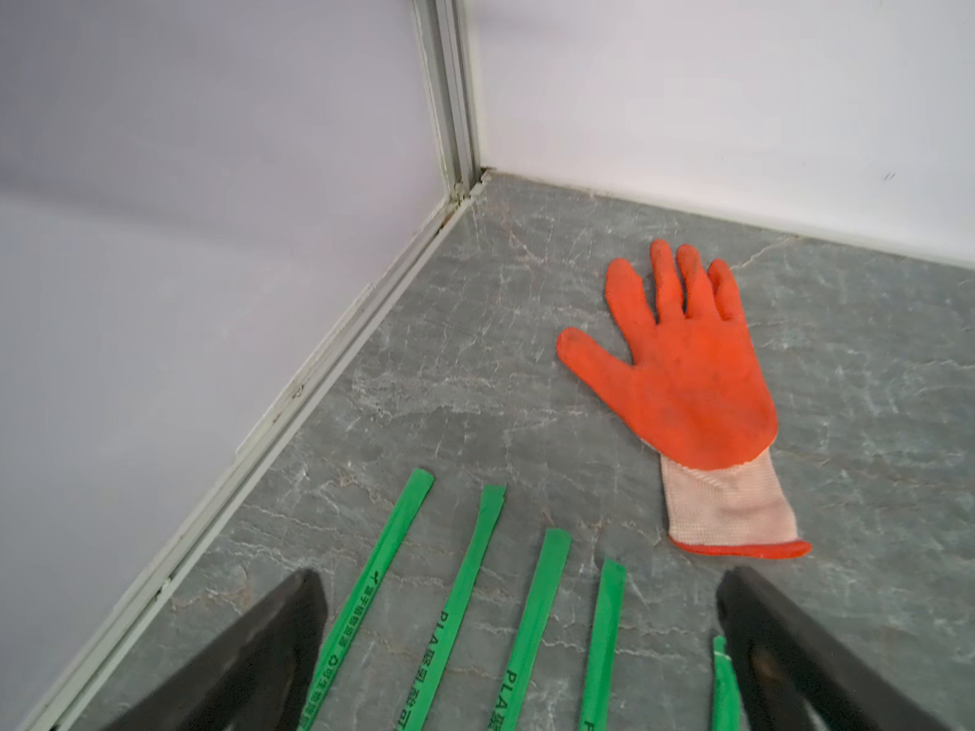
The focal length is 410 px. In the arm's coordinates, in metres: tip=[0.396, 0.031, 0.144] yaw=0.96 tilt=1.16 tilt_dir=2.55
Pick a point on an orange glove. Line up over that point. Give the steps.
Orange glove: at (693, 399)
Spot straight below the gripper: (522, 658)
Offset right in the image ~ 0.113 m
Offset up in the image ~ 0.129 m
Image right, in the arm's axes = (cos(yaw), sin(yaw)) = (cos(0.96), sin(0.96)) = (0.574, 0.819)
Image up, in the arm's axes = (-sin(yaw), cos(yaw)) = (-0.819, 0.574)
Move = offset right * image right + offset up * image up = 0.113 * (0.574, 0.819) + 0.129 * (-0.819, 0.574) = (-0.041, 0.167) m
Target = tip + move = (0.396, 0.031) + (-0.041, 0.167) = (0.355, 0.198) m
Distance to move = sqrt((-0.041)**2 + 0.167**2) = 0.172 m
Already lined up (within 0.02 m)? 0.172 >= 0.02, so no
